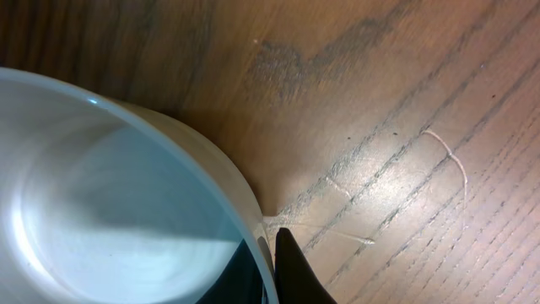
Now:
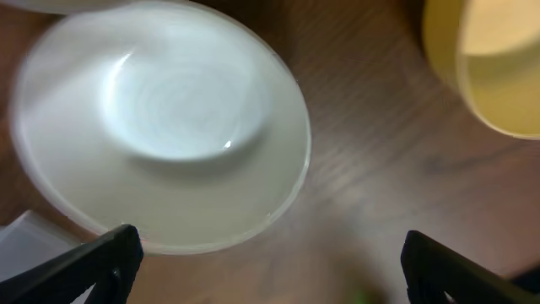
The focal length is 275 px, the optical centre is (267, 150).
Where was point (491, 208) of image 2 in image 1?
[495, 117]
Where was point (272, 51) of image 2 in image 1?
out of view
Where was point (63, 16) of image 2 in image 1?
out of view
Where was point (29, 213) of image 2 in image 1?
out of view
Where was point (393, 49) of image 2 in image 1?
out of view
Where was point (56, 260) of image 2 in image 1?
on the gripper
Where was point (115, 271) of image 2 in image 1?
on the gripper
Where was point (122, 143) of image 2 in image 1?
out of view
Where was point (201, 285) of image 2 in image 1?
out of view
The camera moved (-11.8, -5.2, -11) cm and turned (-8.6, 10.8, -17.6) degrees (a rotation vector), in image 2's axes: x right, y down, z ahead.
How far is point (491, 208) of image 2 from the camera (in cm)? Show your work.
Same point in image 1: (495, 117)
Lens distortion: small
With the camera's turn undone = (495, 117) rotated by (8.6, -10.8, 17.6) degrees = (426, 137)
Disparity in y = 137 - 208 = -71 px
Pixels from centre = 137 - 150 = -13 px
Depth = (focal length * move down - pixels from centre * move ahead) / disparity = (275 * (-5.2) - (-13) * (-11)) / (-71) = (-1430 - 143) / (-71) = -1573 / (-71) = 22.2 cm
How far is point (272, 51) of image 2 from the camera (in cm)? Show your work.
Same point in image 1: out of view, so can't triangulate
Depth by eye: about 14.6 cm
